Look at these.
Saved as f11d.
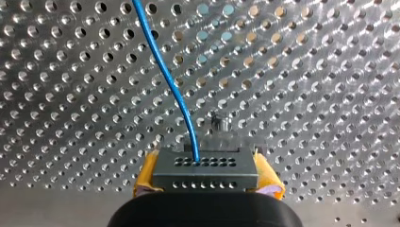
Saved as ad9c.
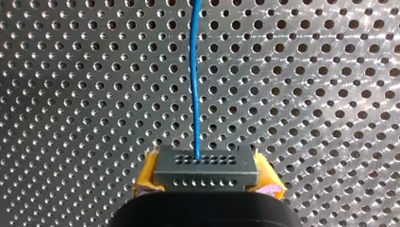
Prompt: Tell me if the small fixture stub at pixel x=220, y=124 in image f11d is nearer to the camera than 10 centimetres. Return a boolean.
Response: False

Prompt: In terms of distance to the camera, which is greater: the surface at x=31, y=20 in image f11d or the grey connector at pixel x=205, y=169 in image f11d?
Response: The surface at x=31, y=20 in image f11d.

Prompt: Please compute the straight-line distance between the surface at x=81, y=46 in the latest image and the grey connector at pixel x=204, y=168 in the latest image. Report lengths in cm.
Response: 23.6 centimetres.

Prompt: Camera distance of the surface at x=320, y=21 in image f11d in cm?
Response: 22.2 centimetres.

